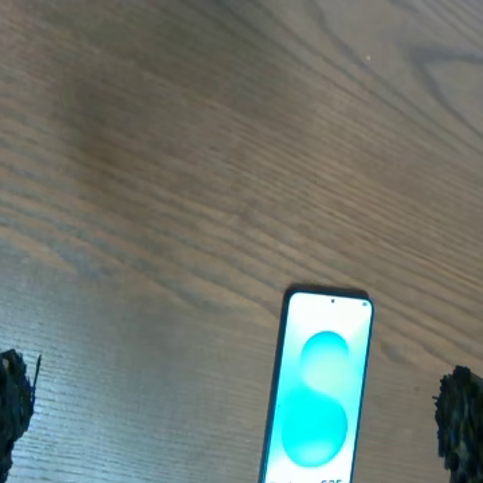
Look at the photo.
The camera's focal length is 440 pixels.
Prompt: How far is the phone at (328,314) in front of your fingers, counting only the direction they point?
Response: About 0.197 m.

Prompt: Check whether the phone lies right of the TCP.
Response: yep

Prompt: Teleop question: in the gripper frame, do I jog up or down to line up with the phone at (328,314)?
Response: Down.

